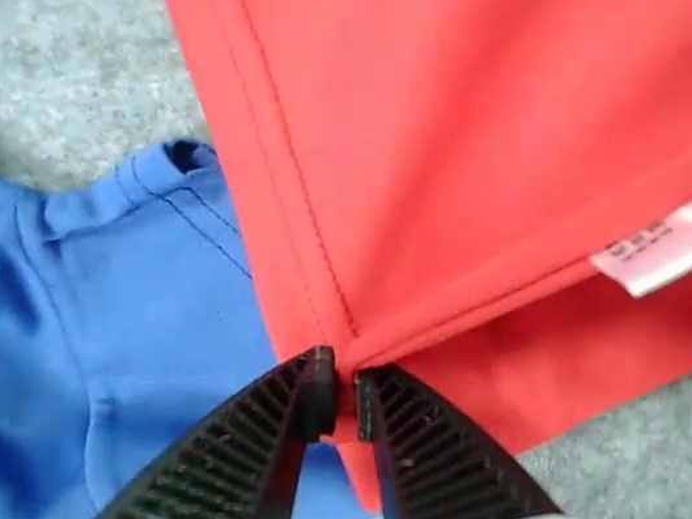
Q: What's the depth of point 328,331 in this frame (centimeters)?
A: I'd say 12.7 cm.
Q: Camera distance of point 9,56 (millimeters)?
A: It's roughly 155 mm from the lens.
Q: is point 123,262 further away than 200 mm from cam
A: No
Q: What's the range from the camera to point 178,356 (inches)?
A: 6.0 in.
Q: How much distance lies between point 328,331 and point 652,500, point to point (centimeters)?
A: I'd say 8.3 cm.
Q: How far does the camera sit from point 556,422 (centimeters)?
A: About 13.0 cm from the camera.
